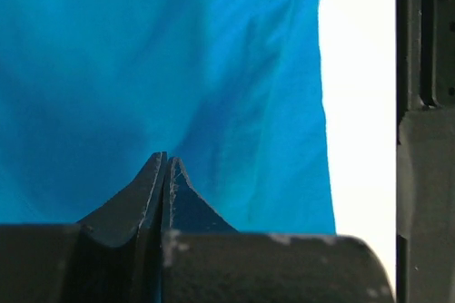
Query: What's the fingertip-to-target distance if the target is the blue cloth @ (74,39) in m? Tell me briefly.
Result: The blue cloth is 0.072 m away.
